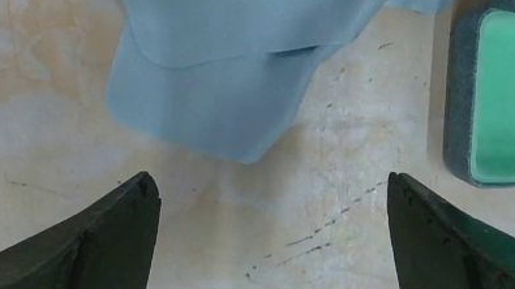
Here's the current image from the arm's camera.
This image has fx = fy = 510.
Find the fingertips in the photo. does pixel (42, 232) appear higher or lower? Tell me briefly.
Pixel (42, 232) is lower in the photo.

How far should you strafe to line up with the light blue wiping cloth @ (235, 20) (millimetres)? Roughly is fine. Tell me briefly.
It's 13 millimetres left.

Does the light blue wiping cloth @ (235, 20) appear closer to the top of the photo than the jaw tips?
Yes.

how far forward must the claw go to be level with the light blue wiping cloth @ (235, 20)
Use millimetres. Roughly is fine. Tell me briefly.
Roughly 52 millimetres.

